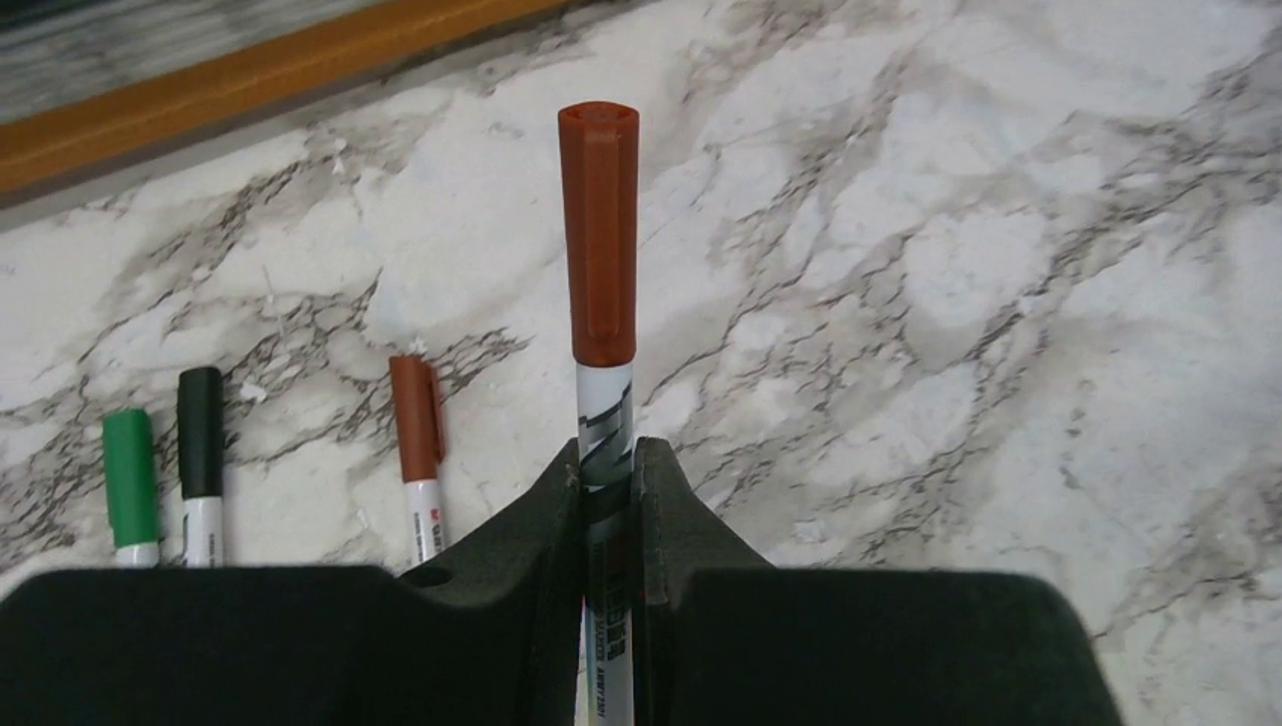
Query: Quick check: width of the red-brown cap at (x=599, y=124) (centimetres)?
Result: About 1.1 cm
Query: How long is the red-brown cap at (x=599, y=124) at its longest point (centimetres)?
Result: About 4.1 cm
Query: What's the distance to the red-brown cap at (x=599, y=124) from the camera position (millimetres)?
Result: About 96 mm
